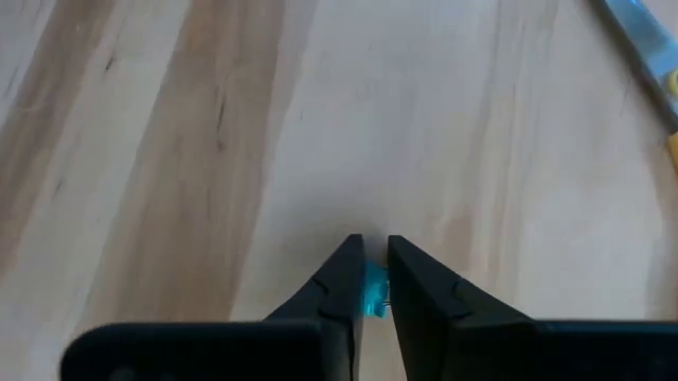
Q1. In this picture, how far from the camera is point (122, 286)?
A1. 0.097 m.

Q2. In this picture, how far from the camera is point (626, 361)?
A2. 0.036 m.

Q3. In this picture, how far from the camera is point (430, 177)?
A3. 0.103 m.

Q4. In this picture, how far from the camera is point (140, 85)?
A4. 0.103 m.

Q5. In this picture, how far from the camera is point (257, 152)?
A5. 0.102 m.

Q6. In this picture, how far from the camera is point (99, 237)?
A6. 0.098 m.

